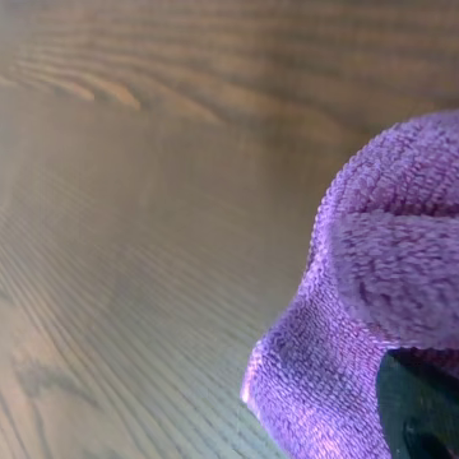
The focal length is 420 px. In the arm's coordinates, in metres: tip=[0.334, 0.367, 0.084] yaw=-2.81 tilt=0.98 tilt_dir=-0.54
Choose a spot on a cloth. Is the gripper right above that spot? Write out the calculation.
Cloth: at (444, 274)
Where the gripper would land: (278, 369)
Gap right in the picture ≈ 0.052 m
Gap up in the picture ≈ 0.021 m
Picture right, in the arm's axes = (cos(yaw), sin(yaw)) = (cos(-2.81), sin(-2.81)) = (-0.946, -0.326)
Picture up, in the arm's axes = (-sin(yaw), cos(yaw)) = (0.326, -0.946)
Move = gap right · picture right + gap up · picture up = 0.052 · (-0.946, -0.326) + 0.021 · (0.326, -0.946) = (-0.042, -0.037) m
Target = tip + move = (0.334, 0.367) + (-0.042, -0.037) = (0.292, 0.330) m
Length of the move = √((-0.042)² + (-0.037)²) = 0.056 m
Lined up (within 0.02 m)? 0.056 ≥ 0.02, so no
